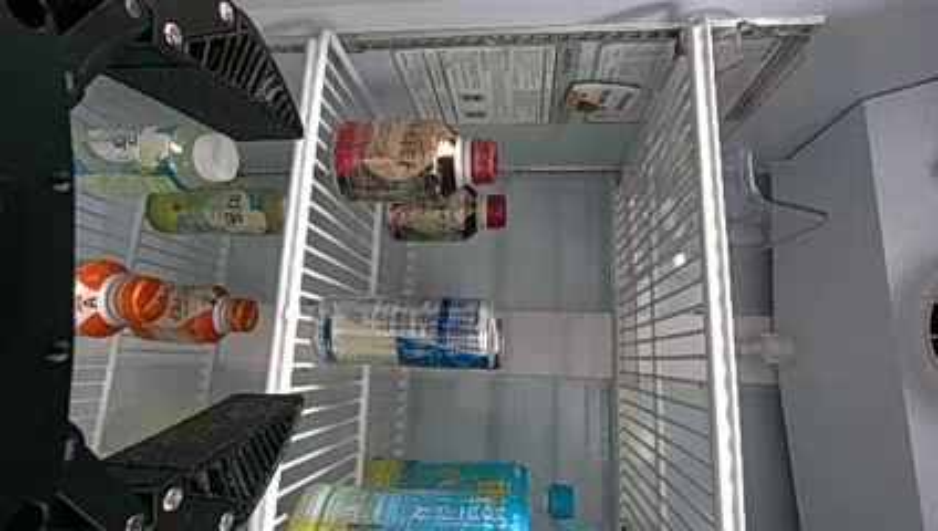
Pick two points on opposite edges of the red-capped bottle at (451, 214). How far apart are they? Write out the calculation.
Physical size ≈ 12.3 cm
Endpoints: (390, 214), (505, 214)
Size in the image = 505 − 390 = 115 px
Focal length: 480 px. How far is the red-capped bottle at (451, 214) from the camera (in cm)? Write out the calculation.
Depth = focal length × physical size ÷ size in the image = 480 × 12.3 ÷ 115 = 51.3 cm
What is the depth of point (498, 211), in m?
0.515
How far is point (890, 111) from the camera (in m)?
0.447
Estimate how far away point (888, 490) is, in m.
0.418
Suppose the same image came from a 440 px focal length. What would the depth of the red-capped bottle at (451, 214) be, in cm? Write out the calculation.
Depth = focal length × physical size ÷ size in the image = 440 × 12.3 ÷ 115 = 47.1 cm
